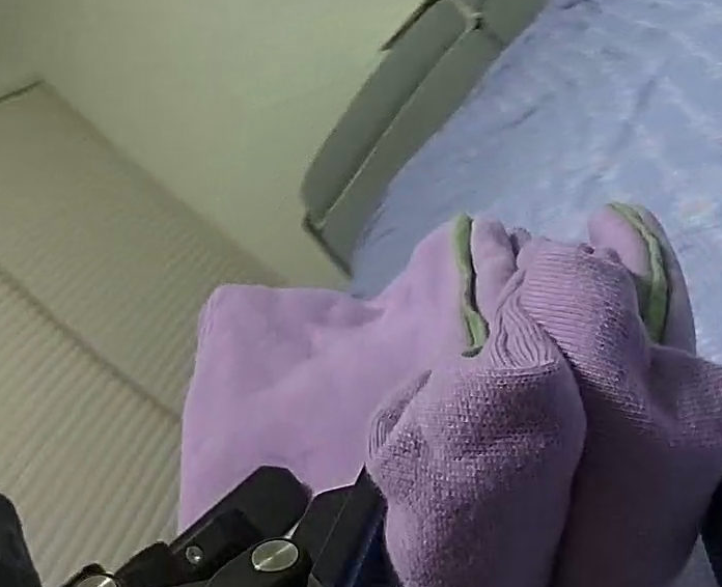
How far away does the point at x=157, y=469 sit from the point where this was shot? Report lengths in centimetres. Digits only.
178.1
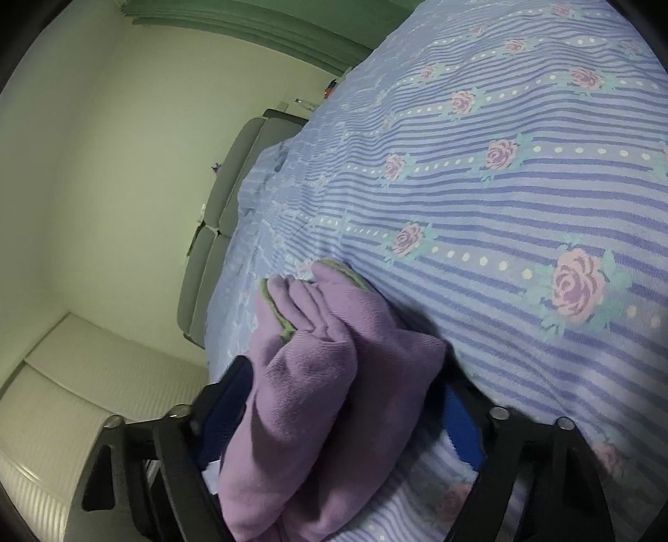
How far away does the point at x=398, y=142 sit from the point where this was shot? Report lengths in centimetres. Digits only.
16.6
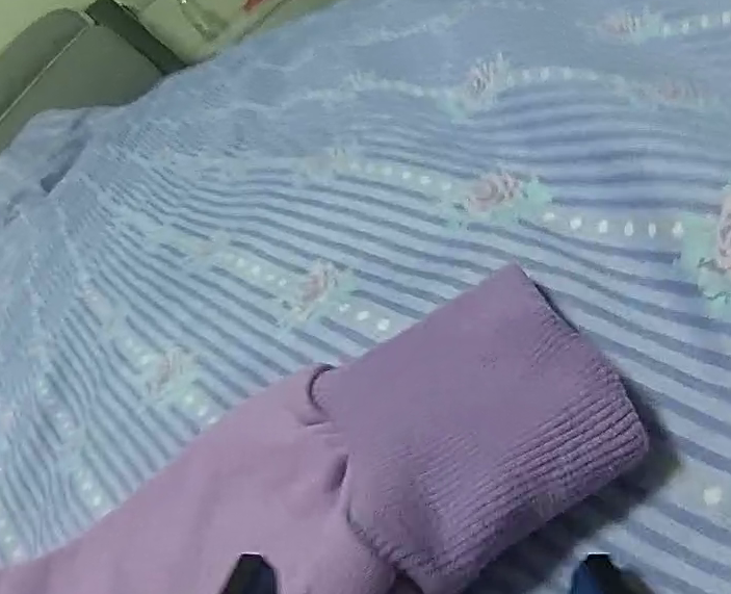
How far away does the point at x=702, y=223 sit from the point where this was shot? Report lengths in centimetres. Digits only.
12.6
